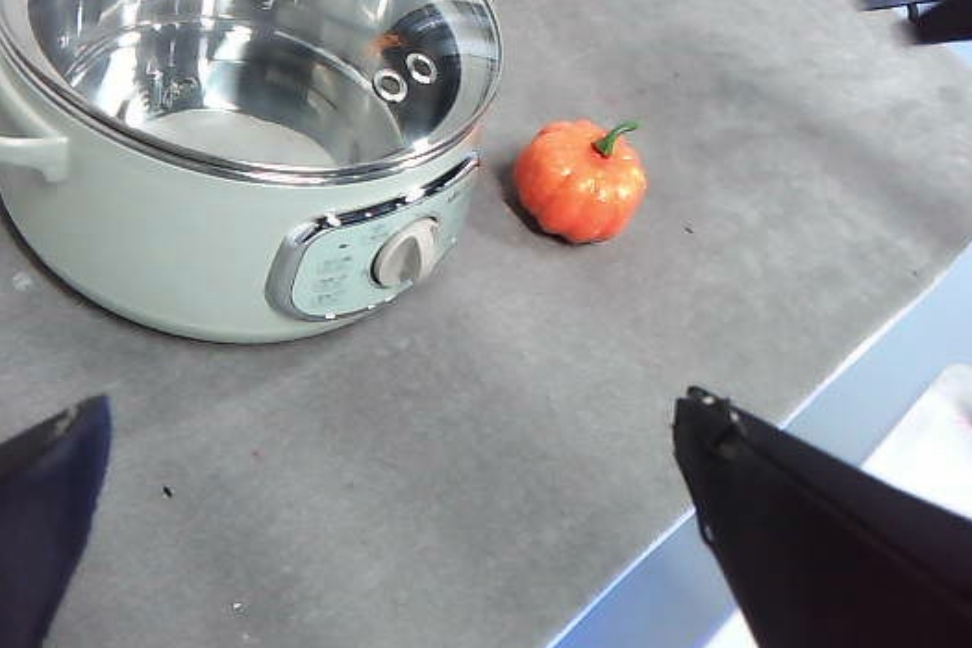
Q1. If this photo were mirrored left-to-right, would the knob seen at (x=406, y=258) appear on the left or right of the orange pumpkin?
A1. right

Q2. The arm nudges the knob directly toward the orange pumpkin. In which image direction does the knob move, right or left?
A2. right

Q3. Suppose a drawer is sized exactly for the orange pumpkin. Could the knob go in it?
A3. yes

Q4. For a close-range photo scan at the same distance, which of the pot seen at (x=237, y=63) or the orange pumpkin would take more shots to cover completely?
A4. the pot

